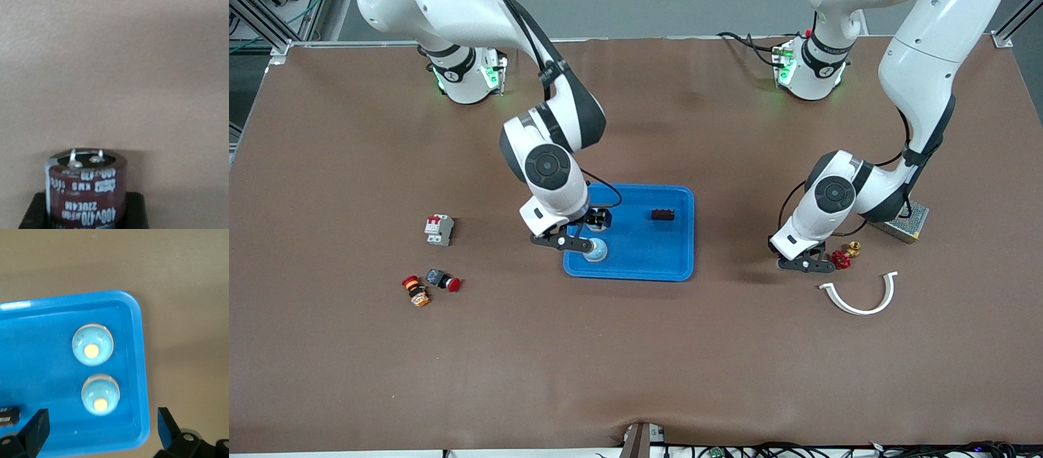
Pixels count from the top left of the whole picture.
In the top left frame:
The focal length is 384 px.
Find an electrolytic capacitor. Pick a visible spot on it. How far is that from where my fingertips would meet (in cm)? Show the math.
Where the fingertips would meet: at (87, 228), depth ~ 16.4 cm
Electrolytic capacitor: at (83, 184), depth ~ 12.6 cm
Forward = object depth - fingertip depth = 12.6 - 16.4 = -3.8 cm
Right of the fingertips ~ 0.1 cm
Down from the fingertips ~ -2.9 cm
Total distance = sqrt(forward**2 + right**2 + down**2) = sqrt((-3.8)**2 + 0.1**2 + (-2.9)**2) = 4.8 cm
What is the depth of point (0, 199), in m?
0.16
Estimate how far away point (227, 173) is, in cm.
15.2
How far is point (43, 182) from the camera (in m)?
0.16
